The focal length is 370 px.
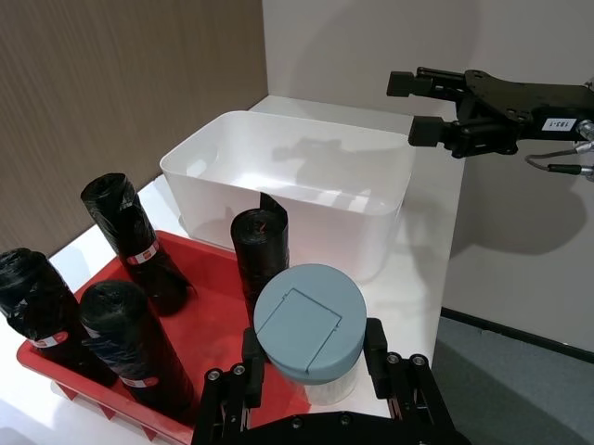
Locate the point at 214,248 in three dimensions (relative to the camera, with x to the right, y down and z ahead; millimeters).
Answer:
(-91, 33, 397)

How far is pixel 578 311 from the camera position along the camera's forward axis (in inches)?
37.58

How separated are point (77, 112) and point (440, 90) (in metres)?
0.448

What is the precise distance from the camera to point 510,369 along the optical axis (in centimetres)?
105.0

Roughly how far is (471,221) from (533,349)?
51.0cm

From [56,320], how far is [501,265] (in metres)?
1.000

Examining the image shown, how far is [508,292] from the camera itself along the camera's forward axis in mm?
1005

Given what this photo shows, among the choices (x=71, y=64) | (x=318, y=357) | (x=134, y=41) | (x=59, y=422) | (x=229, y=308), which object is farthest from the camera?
(x=134, y=41)

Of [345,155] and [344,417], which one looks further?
[345,155]

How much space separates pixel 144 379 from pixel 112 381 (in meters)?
0.120

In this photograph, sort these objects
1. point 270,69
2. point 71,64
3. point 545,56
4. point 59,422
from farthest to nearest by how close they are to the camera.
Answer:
point 270,69, point 545,56, point 71,64, point 59,422

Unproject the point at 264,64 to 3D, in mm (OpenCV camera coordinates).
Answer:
(-81, -370, 878)

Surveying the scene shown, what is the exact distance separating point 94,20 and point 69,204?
0.244 metres

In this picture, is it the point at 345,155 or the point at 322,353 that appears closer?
the point at 322,353

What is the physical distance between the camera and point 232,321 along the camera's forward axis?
401 millimetres

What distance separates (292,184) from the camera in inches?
24.00

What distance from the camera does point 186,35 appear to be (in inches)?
24.50

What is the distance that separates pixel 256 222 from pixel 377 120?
0.600 meters

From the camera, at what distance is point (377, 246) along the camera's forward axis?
41.1cm

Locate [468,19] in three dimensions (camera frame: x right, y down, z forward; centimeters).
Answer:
(31.2, -36.7, 66.8)

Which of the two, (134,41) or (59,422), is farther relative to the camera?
(134,41)

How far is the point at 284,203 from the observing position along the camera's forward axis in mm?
401

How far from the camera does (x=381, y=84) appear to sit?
0.800 m
